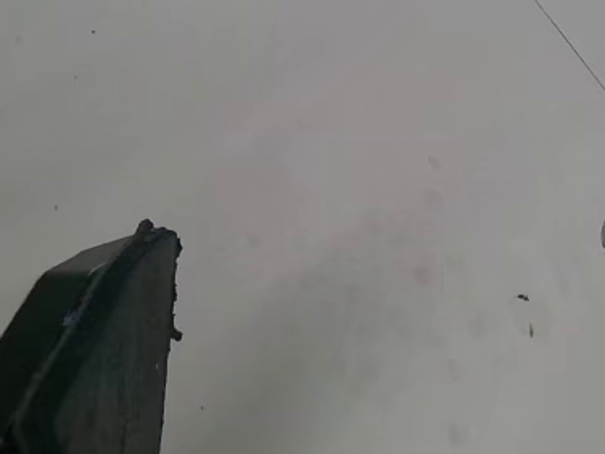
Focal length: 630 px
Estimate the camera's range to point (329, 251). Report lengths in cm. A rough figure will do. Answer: It's roughly 20 cm from the lens.
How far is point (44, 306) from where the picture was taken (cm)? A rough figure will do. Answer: That's 7 cm.
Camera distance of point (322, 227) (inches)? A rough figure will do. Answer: 8 in.
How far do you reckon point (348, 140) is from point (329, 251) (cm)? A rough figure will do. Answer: Just about 4 cm.
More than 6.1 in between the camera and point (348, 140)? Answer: Yes.
